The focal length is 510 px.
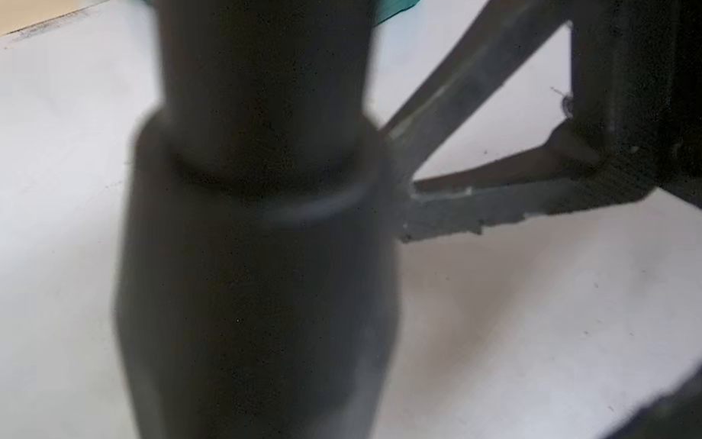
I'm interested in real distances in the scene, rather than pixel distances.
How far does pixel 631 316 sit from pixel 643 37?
0.159 meters

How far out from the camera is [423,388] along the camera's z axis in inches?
7.90

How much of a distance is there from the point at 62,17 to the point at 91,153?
221mm

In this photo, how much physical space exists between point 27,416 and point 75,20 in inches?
14.80

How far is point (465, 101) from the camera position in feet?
0.338

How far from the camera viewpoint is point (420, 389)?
200 millimetres

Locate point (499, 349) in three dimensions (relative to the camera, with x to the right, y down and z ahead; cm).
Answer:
(5.7, 5.0, 22.0)

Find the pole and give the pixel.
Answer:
(252, 297)

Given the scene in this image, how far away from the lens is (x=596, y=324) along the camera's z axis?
238 millimetres

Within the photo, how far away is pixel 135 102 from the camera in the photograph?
1.107 feet

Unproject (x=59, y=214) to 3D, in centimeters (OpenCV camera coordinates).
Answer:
(-15.7, -0.3, 25.0)

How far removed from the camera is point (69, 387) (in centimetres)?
18.1

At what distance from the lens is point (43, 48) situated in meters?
0.386

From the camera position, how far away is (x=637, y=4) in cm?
11.2
